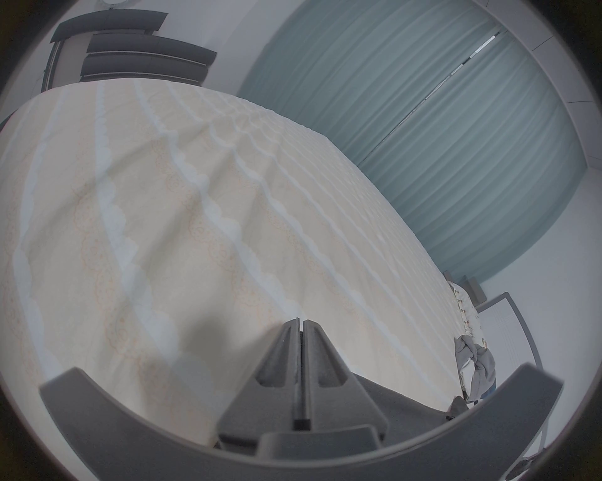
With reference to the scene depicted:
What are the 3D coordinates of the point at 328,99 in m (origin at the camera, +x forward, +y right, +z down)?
(1.139, 0.249, -1.246)

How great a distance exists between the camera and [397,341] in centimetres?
17.8

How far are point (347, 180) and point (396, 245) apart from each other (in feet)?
0.846

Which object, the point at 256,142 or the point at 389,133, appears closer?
the point at 256,142

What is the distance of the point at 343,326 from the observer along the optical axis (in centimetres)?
14.3

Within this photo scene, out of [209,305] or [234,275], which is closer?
[209,305]

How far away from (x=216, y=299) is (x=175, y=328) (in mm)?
30

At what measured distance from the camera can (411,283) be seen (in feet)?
1.116

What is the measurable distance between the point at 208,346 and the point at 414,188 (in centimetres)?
148.9

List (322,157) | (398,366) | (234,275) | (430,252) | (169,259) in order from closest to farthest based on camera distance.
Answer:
(169,259), (234,275), (398,366), (322,157), (430,252)

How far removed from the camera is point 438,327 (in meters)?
0.320

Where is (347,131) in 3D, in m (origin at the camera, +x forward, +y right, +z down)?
(1.187, 0.403, -0.927)

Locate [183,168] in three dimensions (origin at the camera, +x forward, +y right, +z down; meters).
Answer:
(0.131, -0.114, -0.071)

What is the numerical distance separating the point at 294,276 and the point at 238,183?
0.378 feet

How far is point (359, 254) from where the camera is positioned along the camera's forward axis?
0.247 m

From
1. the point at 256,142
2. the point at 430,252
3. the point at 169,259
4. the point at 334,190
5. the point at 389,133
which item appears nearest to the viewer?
the point at 169,259

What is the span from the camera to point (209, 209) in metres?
0.126

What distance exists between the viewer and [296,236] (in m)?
0.176

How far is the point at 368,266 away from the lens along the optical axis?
244 millimetres

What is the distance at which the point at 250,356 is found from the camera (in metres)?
0.083

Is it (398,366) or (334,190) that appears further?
(334,190)

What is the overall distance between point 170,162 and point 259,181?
0.335 feet

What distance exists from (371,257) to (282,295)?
0.198 m
